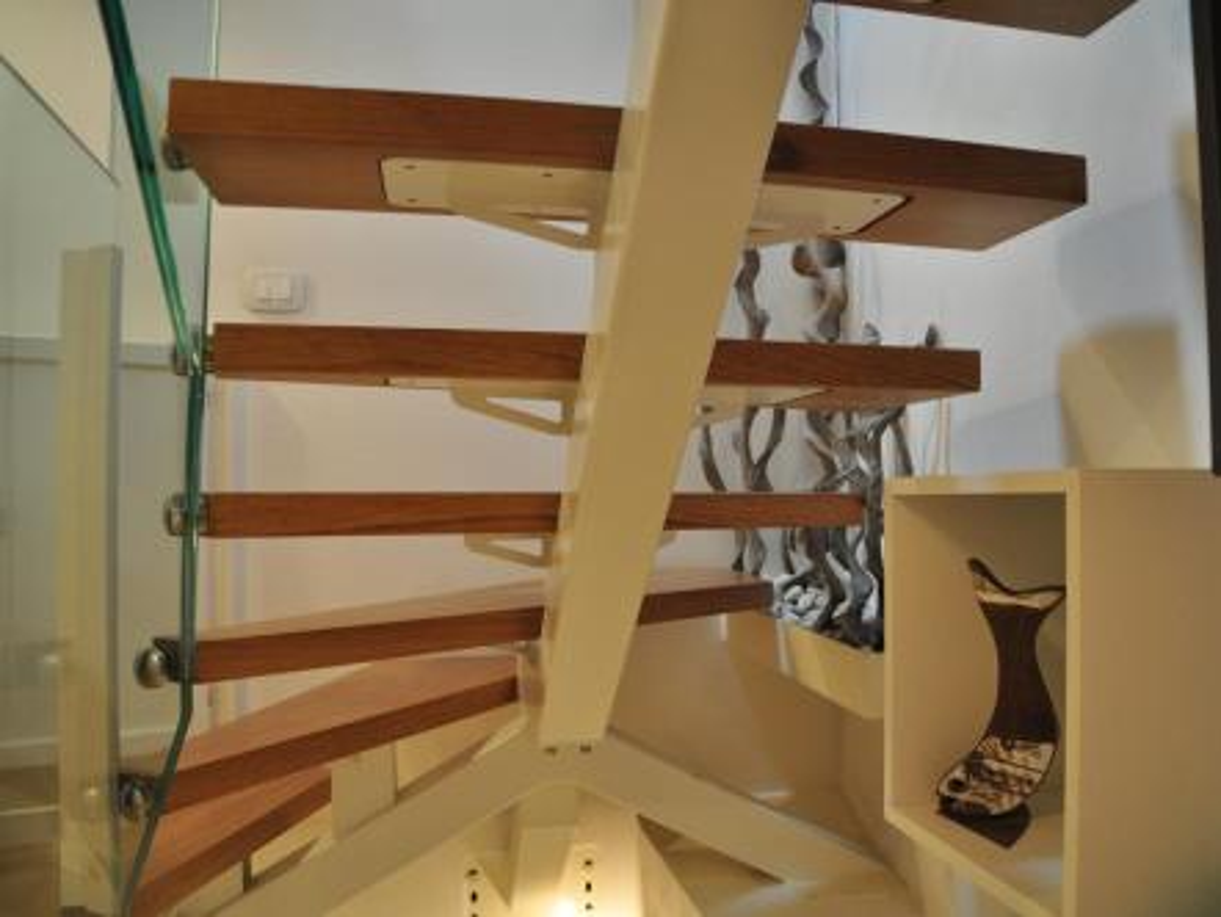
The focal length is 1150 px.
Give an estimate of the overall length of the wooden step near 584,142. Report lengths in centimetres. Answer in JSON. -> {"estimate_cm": 81.7}
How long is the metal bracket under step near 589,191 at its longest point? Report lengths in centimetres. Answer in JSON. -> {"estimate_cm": 49.9}
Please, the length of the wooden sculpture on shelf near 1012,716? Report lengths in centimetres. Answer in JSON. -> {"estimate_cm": 25.1}
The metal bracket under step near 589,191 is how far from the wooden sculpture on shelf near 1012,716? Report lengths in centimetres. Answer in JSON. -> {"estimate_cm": 66.4}
